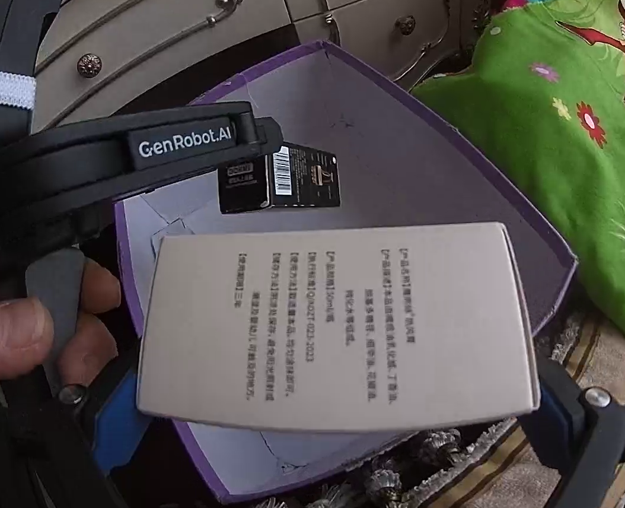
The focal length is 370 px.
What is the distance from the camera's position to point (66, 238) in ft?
0.248

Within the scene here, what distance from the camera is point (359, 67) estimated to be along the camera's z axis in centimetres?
28.0

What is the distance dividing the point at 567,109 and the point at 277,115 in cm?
27.5

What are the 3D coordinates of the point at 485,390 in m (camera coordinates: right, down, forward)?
(0.037, 0.031, 0.070)

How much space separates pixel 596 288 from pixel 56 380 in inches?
10.04

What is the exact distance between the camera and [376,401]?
7.3 cm

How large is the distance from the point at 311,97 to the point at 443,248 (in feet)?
1.037

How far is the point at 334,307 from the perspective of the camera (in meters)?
0.084

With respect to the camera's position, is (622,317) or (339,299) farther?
(622,317)

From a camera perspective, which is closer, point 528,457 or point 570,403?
point 570,403

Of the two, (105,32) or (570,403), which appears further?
(105,32)

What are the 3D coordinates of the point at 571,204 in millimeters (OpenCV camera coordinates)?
(154, -25, 176)

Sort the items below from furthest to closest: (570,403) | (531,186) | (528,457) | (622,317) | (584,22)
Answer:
1. (584,22)
2. (531,186)
3. (622,317)
4. (528,457)
5. (570,403)

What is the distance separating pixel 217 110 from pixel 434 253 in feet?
0.236

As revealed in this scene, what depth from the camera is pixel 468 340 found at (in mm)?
76

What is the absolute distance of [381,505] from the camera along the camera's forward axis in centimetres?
12.7

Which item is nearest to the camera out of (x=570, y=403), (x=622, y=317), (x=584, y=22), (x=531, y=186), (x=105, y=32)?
(x=570, y=403)

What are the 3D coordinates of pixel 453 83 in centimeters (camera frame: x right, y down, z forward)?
(10.3, -12.3, 23.1)

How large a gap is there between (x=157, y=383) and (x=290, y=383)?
0.034 m

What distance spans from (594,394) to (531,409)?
1.9 centimetres

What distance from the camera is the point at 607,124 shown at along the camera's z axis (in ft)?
0.626

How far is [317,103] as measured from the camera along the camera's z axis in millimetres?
365

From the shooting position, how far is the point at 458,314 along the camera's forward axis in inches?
3.10
